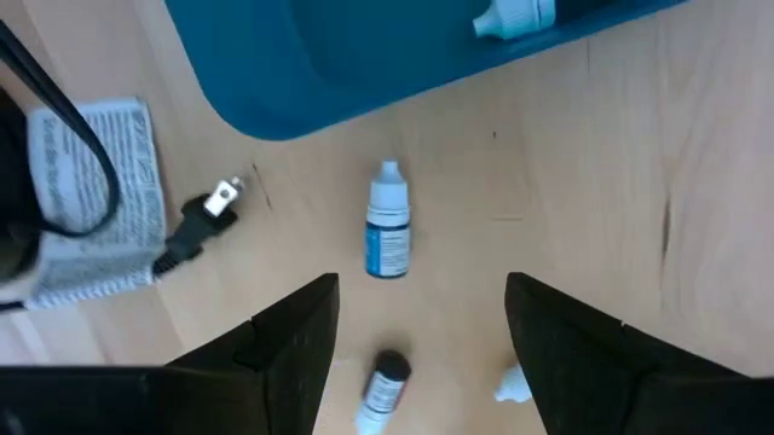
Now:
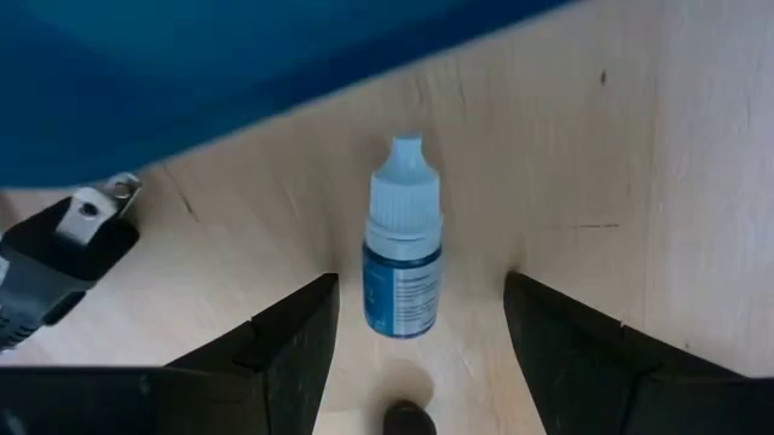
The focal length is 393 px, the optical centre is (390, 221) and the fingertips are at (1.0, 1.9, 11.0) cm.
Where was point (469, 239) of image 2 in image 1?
[432, 223]
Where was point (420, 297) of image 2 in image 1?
[395, 251]
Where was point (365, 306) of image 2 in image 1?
[365, 259]
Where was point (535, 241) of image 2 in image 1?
[471, 225]
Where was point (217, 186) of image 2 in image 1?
[286, 190]
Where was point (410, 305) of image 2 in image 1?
[389, 255]
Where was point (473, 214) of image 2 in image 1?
[432, 207]
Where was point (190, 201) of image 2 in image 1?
[270, 200]
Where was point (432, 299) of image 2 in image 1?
[404, 254]
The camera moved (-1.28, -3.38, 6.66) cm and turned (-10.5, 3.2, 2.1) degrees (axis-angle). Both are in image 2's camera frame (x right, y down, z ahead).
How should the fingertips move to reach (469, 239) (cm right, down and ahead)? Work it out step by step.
Match in image 1: (432, 223)
Lens distortion: small
With the camera's turn undone = (432, 223) rotated by (10.5, -3.2, -2.1) degrees = (409, 149)
Shift in y = 149 - 239 = -90 px
Pixels from centre = 149 - 221 = -72 px
Depth = (focal length * move down - pixels from centre * move ahead) / shift = (393 * (-3.38) - (-72) * 6.66) / (-90) = (-1328.34 - (-479.52)) / (-90) = -848.82 / (-90) = 9.4 cm
Right of the camera = (x - centre x) * depth / focal length = (469 - 390) * 9.4 / 393 = 1.9 cm
Down from the camera = (y - centre y) * depth / focal length = (239 - 221) * 9.4 / 393 = 0.4 cm
Offset = (right, down, depth) - fingertips = (1.9, 0.4, 9.4) - (1.0, 1.9, 11.0) = (0.9, -1.5, -1.6) cm
Between the fingers? no
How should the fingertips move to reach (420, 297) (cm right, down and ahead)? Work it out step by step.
Match in image 1: (395, 251)
Lens distortion: small
With the camera's turn undone = (395, 251) rotated by (10.5, -3.2, -2.1) degrees = (373, 179)
Shift in y = 179 - 297 = -118 px
Pixels from centre = 179 - 221 = -42 px
Depth = (focal length * move down - pixels from centre * move ahead) / shift = (393 * (-3.38) - (-42) * 6.66) / (-118) = (-1328.34 - (-279.72)) / (-118) = -1048.62 / (-118) = 8.9 cm
Right of the camera = (x - centre x) * depth / focal length = (420 - 390) * 8.9 / 393 = 0.7 cm
Down from the camera = (y - centre y) * depth / focal length = (297 - 221) * 8.9 / 393 = 1.7 cm
Offset = (right, down, depth) - fingertips = (0.7, 1.7, 8.9) - (1.0, 1.9, 11.0) = (-0.3, -0.2, -2.1) cm
Between the fingers? yes
